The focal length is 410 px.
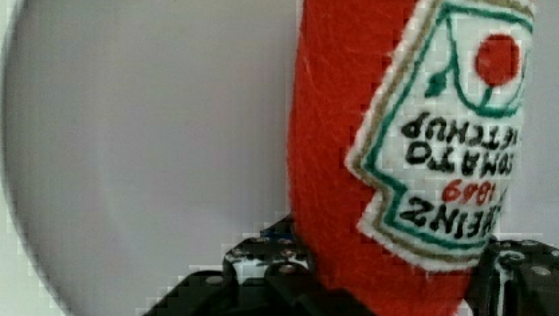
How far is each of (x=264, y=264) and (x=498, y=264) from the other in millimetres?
68

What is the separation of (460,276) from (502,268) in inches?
0.55

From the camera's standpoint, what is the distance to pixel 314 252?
132 mm

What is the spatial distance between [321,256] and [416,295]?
0.032m

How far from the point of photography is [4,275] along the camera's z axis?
0.177m

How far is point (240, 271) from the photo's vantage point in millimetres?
119

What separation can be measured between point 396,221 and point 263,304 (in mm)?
45

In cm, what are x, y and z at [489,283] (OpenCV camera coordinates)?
(6.2, 3.7, 12.2)

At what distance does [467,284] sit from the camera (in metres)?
0.127

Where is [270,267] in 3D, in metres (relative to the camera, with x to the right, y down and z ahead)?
(-0.003, 0.029, 0.112)

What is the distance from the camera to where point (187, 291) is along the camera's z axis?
100mm

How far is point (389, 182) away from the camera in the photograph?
11.5 centimetres

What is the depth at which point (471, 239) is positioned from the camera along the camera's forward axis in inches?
4.87

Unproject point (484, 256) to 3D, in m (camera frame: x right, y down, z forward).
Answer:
(0.062, 0.030, 0.124)

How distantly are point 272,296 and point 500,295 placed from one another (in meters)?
0.066

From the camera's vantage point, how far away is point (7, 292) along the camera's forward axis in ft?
0.583

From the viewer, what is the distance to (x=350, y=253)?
12.6cm
